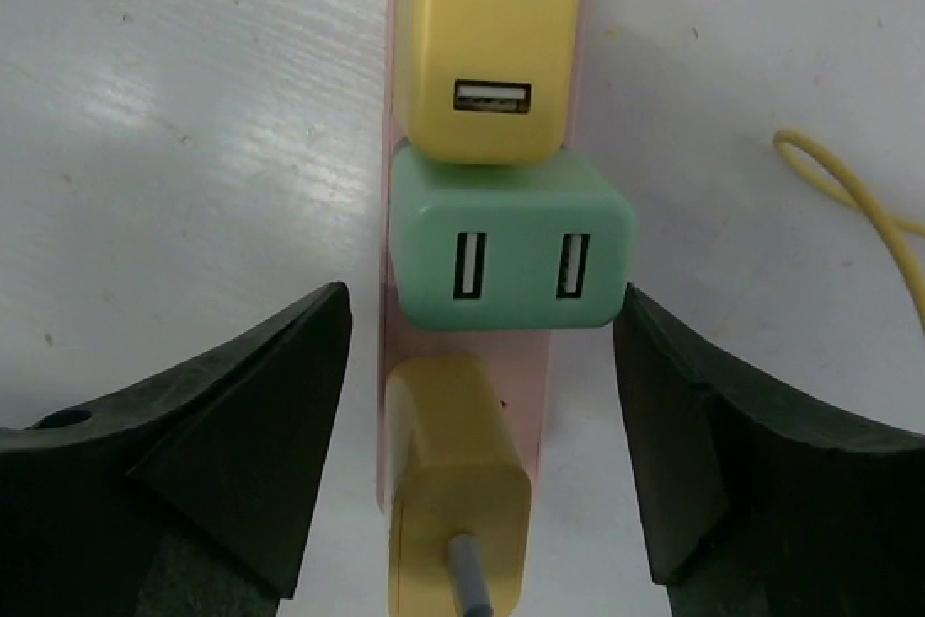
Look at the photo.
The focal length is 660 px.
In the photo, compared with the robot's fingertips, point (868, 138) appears higher.
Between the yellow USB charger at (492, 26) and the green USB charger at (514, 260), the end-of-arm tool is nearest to the green USB charger.
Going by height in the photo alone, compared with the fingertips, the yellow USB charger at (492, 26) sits higher.
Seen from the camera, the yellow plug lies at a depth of 5.0 inches.
